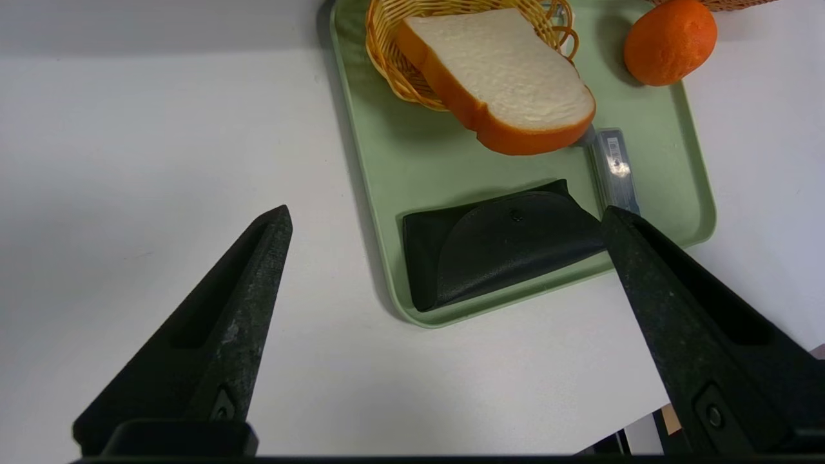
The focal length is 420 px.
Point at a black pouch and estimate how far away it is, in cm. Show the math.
Pixel: (482, 245)
Edge pixels: (491, 199), (511, 284)
Apparent span = √((511 − 491)² + (284 − 199)²) = 87 px
Real span ≈ 6.5 cm
Distance = focal length × real span / apparent span = 420 × 6.5 / 87 = 31.4 cm
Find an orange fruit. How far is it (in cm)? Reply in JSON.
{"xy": [671, 36], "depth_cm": 37.7}
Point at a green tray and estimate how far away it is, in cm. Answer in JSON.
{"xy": [430, 169], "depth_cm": 33.3}
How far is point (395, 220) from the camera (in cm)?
31.7
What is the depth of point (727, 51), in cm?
50.0
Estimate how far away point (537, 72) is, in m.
0.279
